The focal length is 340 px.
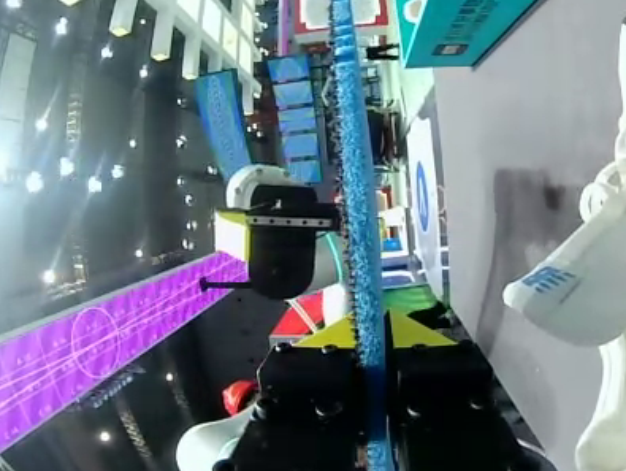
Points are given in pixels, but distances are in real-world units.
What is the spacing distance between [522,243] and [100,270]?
597.2 cm

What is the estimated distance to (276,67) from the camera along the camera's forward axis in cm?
715.5

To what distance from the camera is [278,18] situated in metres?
7.416

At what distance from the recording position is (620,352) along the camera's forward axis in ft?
0.426

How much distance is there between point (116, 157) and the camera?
515.4 cm

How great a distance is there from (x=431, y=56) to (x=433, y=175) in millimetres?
4414

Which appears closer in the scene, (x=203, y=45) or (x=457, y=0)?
(x=457, y=0)

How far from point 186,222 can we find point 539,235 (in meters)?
7.520

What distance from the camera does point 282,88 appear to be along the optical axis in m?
7.235

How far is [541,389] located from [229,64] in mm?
8800

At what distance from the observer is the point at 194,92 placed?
23.386ft

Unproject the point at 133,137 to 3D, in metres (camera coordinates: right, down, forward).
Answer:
(-3.463, -1.685, 5.524)

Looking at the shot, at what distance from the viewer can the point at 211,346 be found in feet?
24.194

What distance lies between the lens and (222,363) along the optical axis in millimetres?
7232

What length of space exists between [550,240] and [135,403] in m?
6.669

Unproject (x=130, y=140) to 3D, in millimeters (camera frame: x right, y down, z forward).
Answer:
(-3482, -1605, 5450)

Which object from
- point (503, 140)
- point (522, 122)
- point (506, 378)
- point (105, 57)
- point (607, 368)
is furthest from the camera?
point (105, 57)

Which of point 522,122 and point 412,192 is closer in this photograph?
point 522,122

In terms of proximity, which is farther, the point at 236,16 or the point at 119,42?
the point at 236,16

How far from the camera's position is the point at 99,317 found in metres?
4.520

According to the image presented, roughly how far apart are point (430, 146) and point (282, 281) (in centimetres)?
466.2

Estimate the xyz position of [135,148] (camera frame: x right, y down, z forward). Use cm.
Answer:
(-343.4, -149.2, 559.8)

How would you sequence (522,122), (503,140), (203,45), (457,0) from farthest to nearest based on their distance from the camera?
(203,45) → (503,140) → (522,122) → (457,0)
